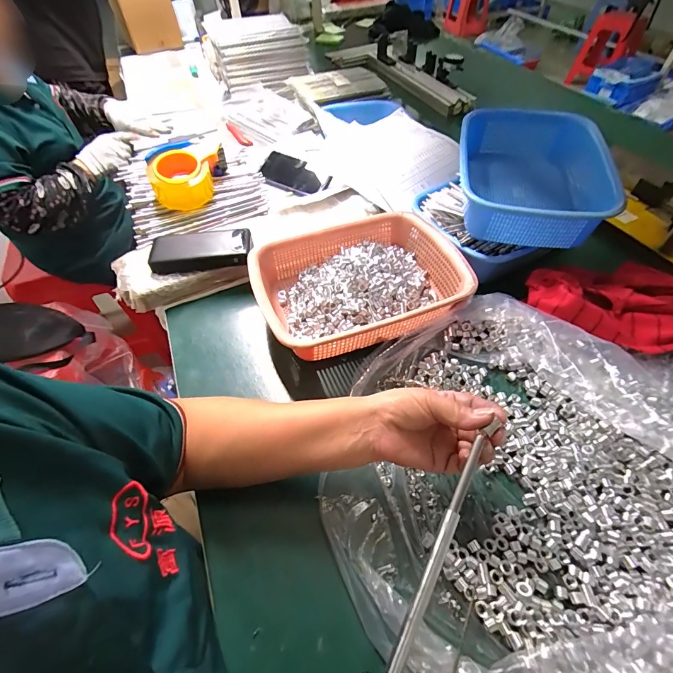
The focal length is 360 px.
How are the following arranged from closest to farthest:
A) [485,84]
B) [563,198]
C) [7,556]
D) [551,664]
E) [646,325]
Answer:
[7,556]
[551,664]
[646,325]
[563,198]
[485,84]

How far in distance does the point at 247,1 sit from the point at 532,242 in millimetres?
1627

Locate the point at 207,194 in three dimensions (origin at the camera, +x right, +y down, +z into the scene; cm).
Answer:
(-23.3, -25.5, 64.9)

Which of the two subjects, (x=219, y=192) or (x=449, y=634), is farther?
(x=219, y=192)

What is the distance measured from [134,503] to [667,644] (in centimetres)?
43.6

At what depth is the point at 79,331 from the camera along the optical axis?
0.862 metres

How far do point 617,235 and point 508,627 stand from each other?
2.157 ft

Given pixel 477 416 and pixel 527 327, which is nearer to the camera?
pixel 477 416

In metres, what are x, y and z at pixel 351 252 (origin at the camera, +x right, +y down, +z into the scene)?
(0.025, -0.134, 0.573)

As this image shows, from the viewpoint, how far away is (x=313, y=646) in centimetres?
32.1

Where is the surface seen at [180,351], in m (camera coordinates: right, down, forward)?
(-0.220, 0.021, 0.509)

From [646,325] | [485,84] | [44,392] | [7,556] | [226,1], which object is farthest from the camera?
[226,1]

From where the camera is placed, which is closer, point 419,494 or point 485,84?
point 419,494

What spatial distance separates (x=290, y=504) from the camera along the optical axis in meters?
0.400

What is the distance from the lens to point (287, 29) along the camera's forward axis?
0.949 meters

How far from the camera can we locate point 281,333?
1.426 feet

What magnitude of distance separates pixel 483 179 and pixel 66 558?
26.90 inches

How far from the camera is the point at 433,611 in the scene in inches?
12.73

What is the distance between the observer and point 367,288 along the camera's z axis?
0.517 meters

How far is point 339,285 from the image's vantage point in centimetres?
53.0

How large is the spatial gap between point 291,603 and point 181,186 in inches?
24.10

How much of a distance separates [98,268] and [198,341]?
61.0 cm

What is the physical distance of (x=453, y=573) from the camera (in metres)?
0.345
